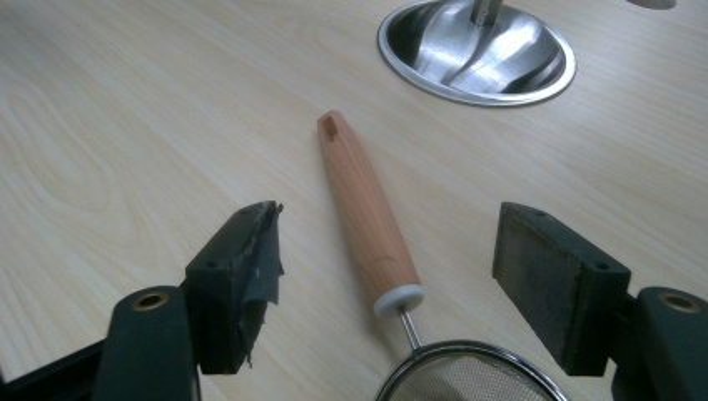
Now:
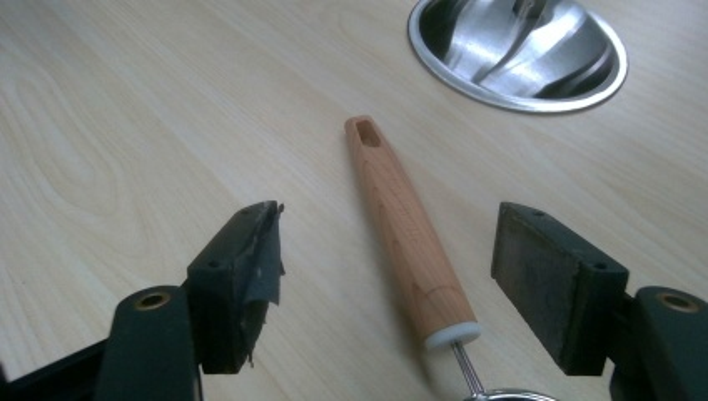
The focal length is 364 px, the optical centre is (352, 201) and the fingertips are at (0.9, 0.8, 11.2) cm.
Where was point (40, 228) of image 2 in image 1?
[34, 225]
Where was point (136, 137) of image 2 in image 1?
[125, 142]
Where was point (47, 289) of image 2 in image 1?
[43, 281]
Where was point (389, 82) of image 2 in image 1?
[362, 86]
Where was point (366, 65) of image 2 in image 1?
[340, 72]
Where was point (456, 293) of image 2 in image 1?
[403, 262]
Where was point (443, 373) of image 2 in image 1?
[399, 342]
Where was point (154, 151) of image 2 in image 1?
[143, 152]
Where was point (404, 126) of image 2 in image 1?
[377, 122]
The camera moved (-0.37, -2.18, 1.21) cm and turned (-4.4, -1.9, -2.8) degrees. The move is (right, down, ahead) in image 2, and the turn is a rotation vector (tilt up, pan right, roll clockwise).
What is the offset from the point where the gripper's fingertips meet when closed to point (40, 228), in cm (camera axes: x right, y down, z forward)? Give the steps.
Same point in image 1: (34, 225)
Lens distortion: small
Corrected for the turn = (34, 225) rotated by (4.4, 1.9, 2.8) degrees = (55, 182)
Disparity in y = 182 - 228 = -46 px
Pixels from centre = 182 - 201 = -19 px
Depth = (focal length · move down - pixels from centre · move ahead) / disparity = (364 · (-2.18) - (-19) · 1.21) / (-46) = (-793.52 - (-22.99)) / (-46) = -770.53 / (-46) = 16.8 cm
Right of the camera ≈ -14.6 cm
Down from the camera ≈ 1.2 cm
From the fingertips = (right, down, depth) - fingertips = (-14.6, 1.2, 16.8) - (0.9, 0.8, 11.2) = (-15.5, 0.4, 5.6) cm
Between the fingers? no
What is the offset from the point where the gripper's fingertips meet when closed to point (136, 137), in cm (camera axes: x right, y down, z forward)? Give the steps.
Same point in image 1: (125, 142)
Lens distortion: small
Corrected for the turn = (125, 142) rotated by (4.4, 1.9, 2.8) degrees = (142, 104)
Disparity in y = 104 - 137 = -33 px
Pixels from centre = 104 - 201 = -97 px
Depth = (focal length · move down - pixels from centre · move ahead) / disparity = (364 · (-2.18) - (-97) · 1.21) / (-33) = (-793.52 - (-117.37)) / (-33) = -676.15 / (-33) = 20.5 cm
Right of the camera = (x - centre x) · depth / focal length = (136 - 352) · 20.5 / 364 = -12.2 cm
Down from the camera = (y - centre y) · depth / focal length = (137 - 201) · 20.5 / 364 = -3.6 cm
From the fingertips = (right, down, depth) - fingertips = (-12.2, -3.6, 20.5) - (0.9, 0.8, 11.2) = (-13.1, -4.4, 9.3) cm
Between the fingers? no
